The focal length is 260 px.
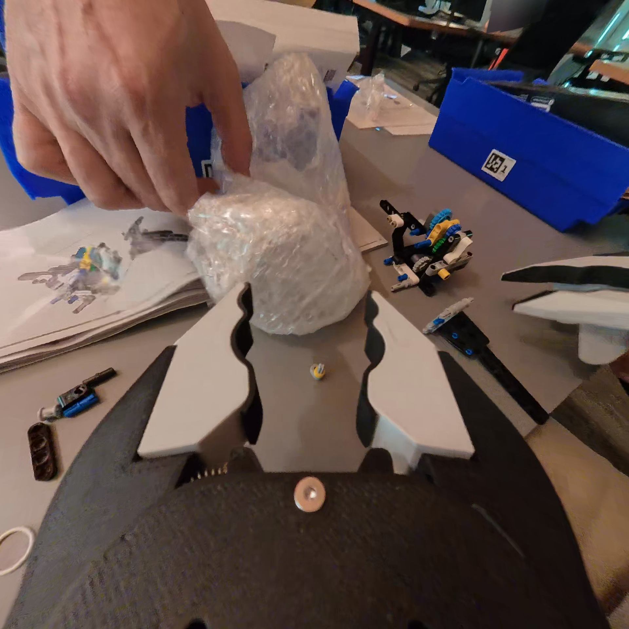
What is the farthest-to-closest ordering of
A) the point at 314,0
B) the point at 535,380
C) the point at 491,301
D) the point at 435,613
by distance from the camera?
the point at 314,0, the point at 491,301, the point at 535,380, the point at 435,613

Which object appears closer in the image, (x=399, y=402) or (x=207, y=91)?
(x=399, y=402)

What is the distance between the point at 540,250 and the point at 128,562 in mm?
449

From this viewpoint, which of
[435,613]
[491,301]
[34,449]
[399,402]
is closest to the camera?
[435,613]

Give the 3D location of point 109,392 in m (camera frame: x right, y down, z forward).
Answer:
(-0.126, 0.048, 0.163)

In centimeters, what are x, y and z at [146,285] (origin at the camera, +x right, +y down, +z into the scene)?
(-11.7, -2.0, 18.4)

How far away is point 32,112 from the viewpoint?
0.427 feet

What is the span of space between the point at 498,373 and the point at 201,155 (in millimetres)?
317

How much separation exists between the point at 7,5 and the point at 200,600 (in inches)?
8.53

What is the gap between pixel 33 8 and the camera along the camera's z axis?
10.8 cm

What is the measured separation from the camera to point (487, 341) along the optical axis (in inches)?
8.59

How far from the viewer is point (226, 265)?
0.478 ft

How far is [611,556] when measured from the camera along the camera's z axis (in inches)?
6.46

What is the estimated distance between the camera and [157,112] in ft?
0.41

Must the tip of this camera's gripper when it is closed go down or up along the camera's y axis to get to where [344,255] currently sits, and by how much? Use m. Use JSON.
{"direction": "up", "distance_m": 0.021}

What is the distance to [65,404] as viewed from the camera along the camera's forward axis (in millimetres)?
149

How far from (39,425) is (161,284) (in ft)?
0.33

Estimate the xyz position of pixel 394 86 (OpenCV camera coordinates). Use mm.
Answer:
(201, -575, 666)

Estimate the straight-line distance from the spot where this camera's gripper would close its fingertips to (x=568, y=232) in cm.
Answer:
43.6

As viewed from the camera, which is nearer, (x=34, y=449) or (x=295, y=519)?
(x=295, y=519)

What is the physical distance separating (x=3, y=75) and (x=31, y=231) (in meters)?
0.30

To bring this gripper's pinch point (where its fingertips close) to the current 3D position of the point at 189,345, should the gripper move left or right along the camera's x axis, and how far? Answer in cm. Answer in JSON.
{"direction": "left", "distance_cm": 4.4}

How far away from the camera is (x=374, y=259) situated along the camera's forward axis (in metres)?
0.28

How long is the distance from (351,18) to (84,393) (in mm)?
349

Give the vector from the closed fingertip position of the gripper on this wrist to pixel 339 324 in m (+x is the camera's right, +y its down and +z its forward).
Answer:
(0.021, 0.023, 0.068)

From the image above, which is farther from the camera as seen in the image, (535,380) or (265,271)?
(535,380)

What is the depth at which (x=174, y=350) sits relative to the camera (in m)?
0.09
